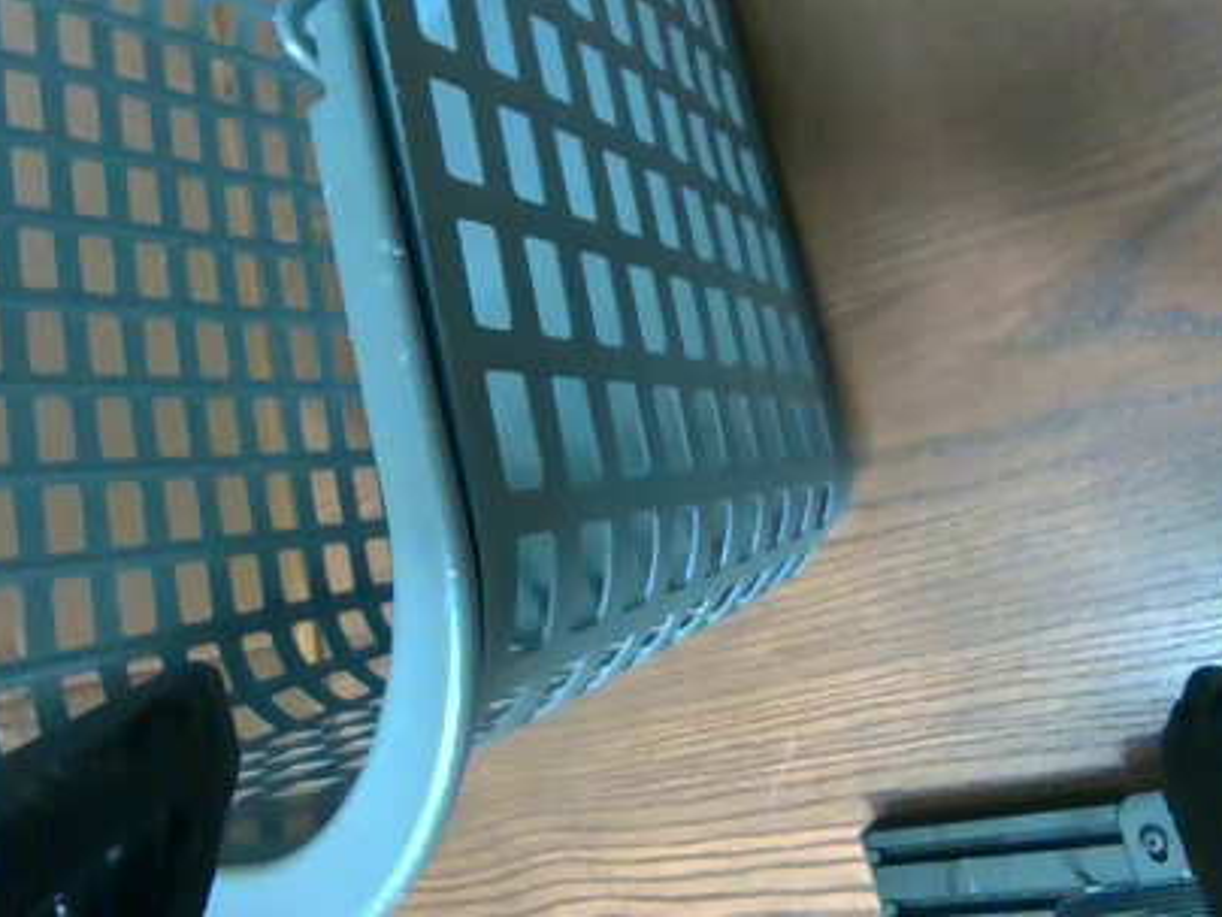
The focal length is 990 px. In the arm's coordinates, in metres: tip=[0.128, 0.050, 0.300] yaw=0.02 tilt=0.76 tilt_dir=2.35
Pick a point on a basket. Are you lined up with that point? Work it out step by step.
Basket: pixel (337, 407)
Spot straight below the gripper: (1156, 521)
Error right in the picture ≈ -0.308 m
Error up in the picture ≈ 0.040 m
Picture right, in the arm's axes = (cos(yaw), sin(yaw)) = (cos(0.02), sin(0.02)) = (1.000, 0.020)
Picture up, in the arm's axes = (-sin(yaw), cos(yaw)) = (-0.020, 1.000)
Move = error right × picture right + error up × picture up = -0.308 × (1.000, 0.020) + 0.040 × (-0.020, 1.000) = (-0.309, 0.034) m
Target = tip + move = (0.128, 0.050) + (-0.309, 0.034) = (-0.181, 0.084) m
Length of the move = √((-0.309)² + 0.034²) = 0.311 m
Lined up (within 0.02 m)? 0.311 ≥ 0.02, so no
